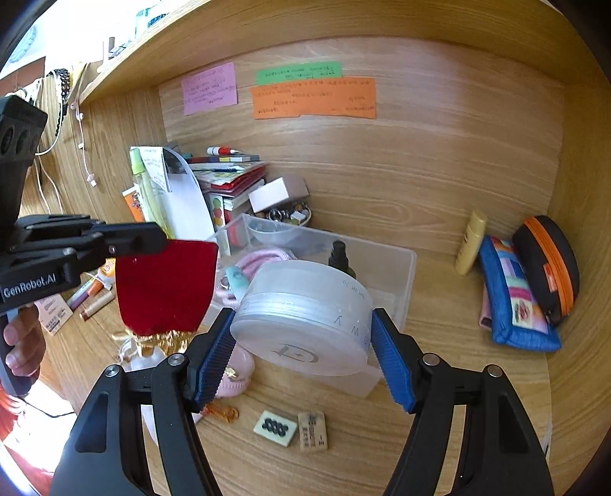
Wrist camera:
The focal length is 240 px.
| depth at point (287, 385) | 8.4 inches. |
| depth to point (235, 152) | 15.3 inches. |
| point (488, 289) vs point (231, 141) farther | Point (231, 141). |
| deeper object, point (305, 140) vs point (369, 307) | Point (305, 140). |
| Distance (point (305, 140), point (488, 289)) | 13.9 inches. |
